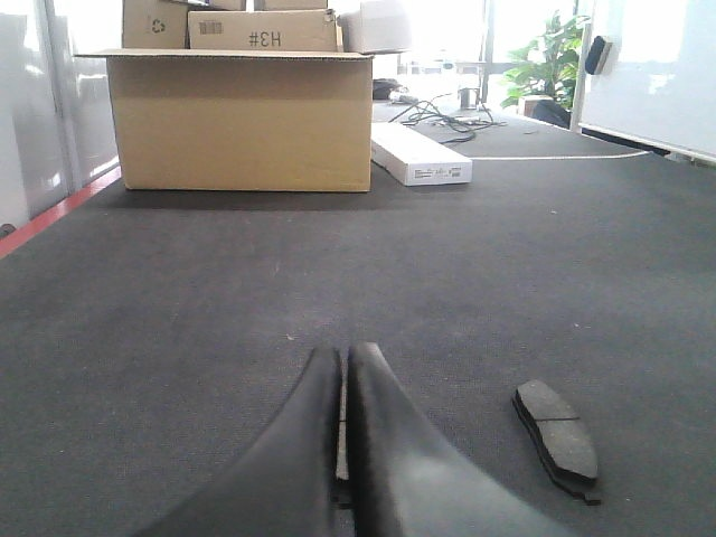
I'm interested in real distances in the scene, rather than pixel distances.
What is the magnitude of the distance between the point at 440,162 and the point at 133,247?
614 mm

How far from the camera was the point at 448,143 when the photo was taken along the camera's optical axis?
63.93 inches

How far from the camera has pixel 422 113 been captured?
2.170 metres

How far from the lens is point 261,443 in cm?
8.3

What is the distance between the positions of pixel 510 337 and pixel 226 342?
267 millimetres

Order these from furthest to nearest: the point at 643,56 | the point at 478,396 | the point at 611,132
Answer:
the point at 611,132
the point at 643,56
the point at 478,396

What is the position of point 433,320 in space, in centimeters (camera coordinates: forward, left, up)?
(55.6, -9.3, -7.6)

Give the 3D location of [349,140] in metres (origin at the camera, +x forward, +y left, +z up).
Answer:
(1.008, -0.015, 0.191)

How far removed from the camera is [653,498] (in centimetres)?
33.9

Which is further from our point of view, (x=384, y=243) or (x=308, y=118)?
(x=308, y=118)

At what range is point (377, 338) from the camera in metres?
0.520

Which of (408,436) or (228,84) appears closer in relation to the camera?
(408,436)

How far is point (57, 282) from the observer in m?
0.644

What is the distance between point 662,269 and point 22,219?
939 millimetres

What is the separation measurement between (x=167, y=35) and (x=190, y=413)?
913 millimetres

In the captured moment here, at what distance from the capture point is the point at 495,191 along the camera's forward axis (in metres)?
1.065

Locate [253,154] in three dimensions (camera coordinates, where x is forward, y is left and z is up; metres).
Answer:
(1.015, 0.161, 0.165)

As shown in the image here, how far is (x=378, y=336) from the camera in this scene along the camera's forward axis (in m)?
0.525

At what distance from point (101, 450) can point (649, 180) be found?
1148 millimetres

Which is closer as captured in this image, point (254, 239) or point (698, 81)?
point (254, 239)

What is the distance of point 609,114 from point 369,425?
183.6 cm

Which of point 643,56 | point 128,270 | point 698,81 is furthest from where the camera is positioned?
point 643,56

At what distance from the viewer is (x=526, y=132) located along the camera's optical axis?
1.825 metres
